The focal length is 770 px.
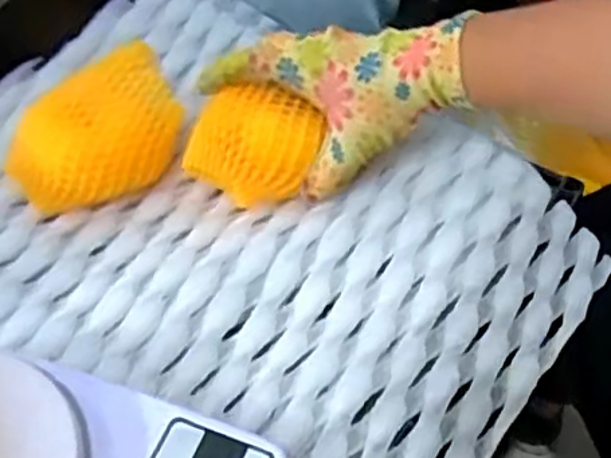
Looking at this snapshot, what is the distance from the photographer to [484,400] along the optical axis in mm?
416

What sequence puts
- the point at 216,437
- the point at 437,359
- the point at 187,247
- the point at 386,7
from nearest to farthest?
the point at 216,437
the point at 437,359
the point at 187,247
the point at 386,7

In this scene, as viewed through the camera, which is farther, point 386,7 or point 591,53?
point 386,7

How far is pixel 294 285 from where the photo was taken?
0.468 metres

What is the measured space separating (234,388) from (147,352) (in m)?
0.056

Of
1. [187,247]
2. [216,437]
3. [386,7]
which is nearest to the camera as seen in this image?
[216,437]

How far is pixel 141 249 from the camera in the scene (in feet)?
1.642

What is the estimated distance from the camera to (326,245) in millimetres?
477

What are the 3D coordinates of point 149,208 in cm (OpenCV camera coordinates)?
(-9.8, -1.2, 52.7)

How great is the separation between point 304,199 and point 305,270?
0.046m

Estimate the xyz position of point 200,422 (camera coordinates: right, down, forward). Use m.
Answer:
(-0.051, 0.097, 0.392)

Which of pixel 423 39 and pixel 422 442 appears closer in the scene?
pixel 422 442

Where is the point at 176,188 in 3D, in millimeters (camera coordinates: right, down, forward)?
(-82, -25, 534)

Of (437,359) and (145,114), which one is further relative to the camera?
(145,114)

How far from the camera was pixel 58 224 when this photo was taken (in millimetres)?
518

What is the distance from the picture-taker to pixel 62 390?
397 mm

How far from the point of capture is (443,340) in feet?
1.417

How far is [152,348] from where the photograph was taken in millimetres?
449

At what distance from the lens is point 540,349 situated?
0.437 meters

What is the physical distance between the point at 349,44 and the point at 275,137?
7.1 cm

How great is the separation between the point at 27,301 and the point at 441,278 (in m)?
0.241

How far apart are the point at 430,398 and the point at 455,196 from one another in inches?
5.23
